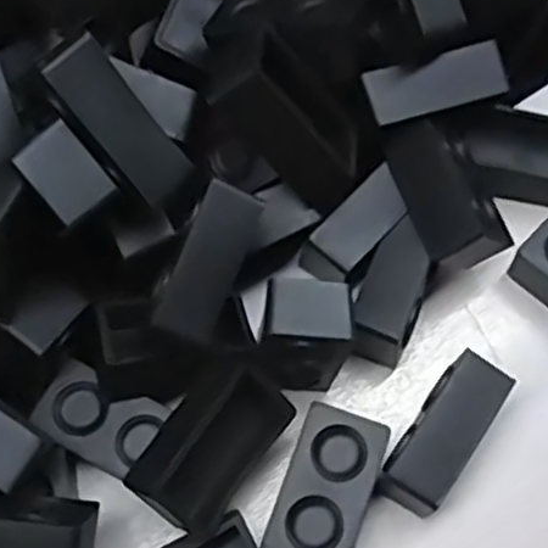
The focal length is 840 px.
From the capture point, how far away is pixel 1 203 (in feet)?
0.588

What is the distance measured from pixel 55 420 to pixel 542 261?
0.143 m

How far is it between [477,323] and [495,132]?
0.201 feet

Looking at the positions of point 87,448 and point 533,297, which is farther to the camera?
point 533,297

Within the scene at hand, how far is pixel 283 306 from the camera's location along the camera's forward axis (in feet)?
0.675

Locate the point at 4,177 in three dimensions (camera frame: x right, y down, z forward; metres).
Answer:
(-0.059, -0.021, 0.184)

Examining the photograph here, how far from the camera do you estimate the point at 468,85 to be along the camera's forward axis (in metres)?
0.238

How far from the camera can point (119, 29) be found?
0.244 m

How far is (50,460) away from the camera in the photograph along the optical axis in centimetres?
21.8

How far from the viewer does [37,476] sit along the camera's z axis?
214mm

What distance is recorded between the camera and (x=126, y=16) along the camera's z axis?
0.808ft

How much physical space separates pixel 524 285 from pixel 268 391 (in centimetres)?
9.0

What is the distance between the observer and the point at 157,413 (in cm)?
22.4

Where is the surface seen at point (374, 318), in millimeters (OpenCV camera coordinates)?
(27, 12, 229)

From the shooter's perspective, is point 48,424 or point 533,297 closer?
point 48,424

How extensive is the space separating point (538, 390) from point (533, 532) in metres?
0.040

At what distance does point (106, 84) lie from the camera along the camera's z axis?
0.191m

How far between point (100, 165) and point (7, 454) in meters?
0.072

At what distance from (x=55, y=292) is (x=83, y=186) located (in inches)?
1.58

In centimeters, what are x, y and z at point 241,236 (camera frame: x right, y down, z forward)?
(-0.8, -0.9, 21.3)
